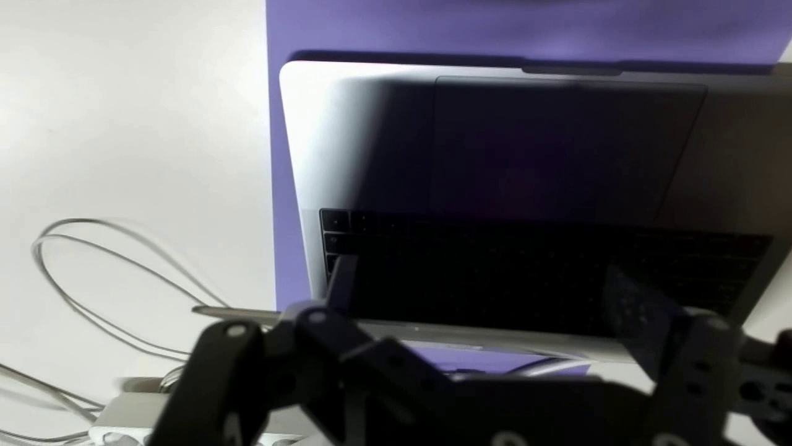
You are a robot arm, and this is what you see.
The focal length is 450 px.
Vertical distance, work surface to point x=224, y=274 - 0.00 metres
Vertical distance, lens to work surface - 0.25 metres
